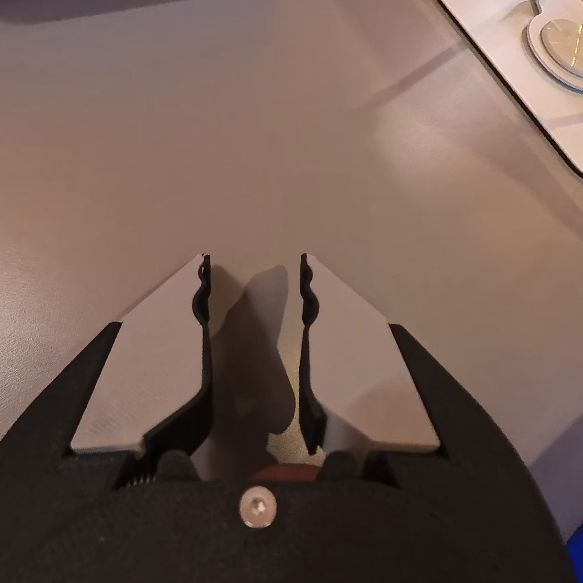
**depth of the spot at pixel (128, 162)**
6.2 inches

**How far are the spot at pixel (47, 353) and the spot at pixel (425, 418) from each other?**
5.6 inches

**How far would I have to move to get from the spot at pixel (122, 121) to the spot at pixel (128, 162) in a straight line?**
1.0 inches

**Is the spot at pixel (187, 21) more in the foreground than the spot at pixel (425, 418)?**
nope

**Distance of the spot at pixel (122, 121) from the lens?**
6.4 inches

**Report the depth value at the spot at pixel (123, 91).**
6.6 inches

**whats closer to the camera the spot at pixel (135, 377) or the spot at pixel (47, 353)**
the spot at pixel (135, 377)

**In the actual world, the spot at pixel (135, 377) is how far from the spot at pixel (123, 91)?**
6.9 inches

